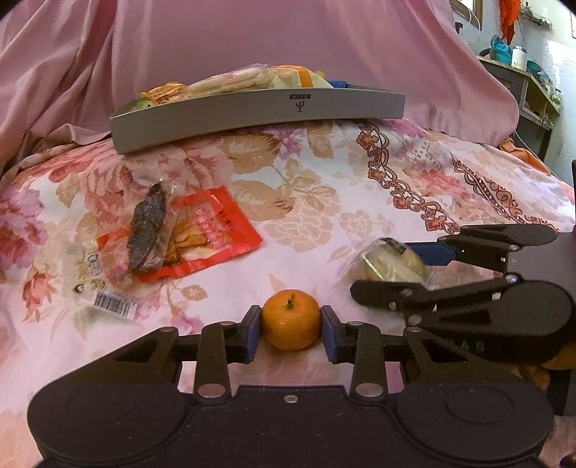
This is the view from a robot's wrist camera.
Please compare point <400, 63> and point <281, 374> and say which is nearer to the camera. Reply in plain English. Pretty sure it's point <281, 374>.
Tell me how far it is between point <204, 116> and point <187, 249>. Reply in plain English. Roughly 117 mm in a straight line.
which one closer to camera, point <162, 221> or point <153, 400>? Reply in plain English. That's point <153, 400>.
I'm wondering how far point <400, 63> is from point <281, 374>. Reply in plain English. About 679 mm apart.
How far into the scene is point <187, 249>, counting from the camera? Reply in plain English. I'd estimate 200 mm.
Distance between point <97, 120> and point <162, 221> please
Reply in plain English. Just about 327 mm.
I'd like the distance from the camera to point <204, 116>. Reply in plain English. Depth: 208 mm.
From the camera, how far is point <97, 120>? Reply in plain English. It's roughly 327 mm from the lens.
